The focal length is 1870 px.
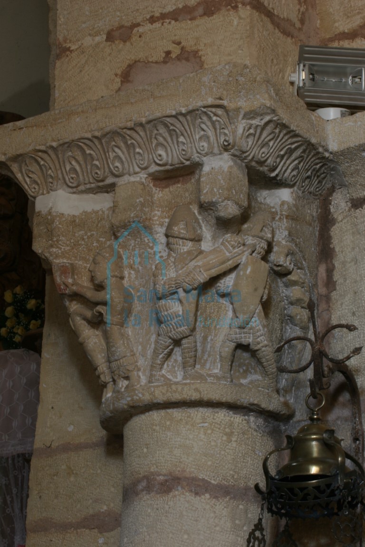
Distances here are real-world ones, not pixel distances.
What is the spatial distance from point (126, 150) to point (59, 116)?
33cm

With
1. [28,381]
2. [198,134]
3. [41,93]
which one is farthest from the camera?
[41,93]

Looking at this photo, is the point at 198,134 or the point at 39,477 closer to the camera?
the point at 198,134

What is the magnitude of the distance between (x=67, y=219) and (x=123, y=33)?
0.62 metres

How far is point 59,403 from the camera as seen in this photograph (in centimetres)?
623

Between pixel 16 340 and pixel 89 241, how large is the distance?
10.5ft

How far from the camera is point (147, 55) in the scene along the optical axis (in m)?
5.68

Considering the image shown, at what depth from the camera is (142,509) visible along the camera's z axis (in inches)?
197

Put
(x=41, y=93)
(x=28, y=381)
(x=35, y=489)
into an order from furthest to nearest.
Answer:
(x=41, y=93) → (x=28, y=381) → (x=35, y=489)

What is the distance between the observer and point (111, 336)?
17.5 feet

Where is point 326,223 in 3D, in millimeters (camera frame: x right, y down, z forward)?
(449, -155, 5844)

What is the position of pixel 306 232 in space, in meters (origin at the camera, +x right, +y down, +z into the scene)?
(0.38, -0.12, 5.71)

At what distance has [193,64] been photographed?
5516mm

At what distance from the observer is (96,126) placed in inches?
213

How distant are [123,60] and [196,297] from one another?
3.32ft

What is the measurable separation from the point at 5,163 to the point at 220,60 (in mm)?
806

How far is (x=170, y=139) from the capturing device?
5234 mm

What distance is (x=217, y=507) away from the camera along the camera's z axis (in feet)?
16.1

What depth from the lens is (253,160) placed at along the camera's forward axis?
5.22 metres

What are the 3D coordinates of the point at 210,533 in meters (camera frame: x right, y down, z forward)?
(0.07, 0.67, 4.82)

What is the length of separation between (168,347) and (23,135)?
3.13 ft

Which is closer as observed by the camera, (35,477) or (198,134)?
(198,134)

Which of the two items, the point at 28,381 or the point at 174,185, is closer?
the point at 174,185
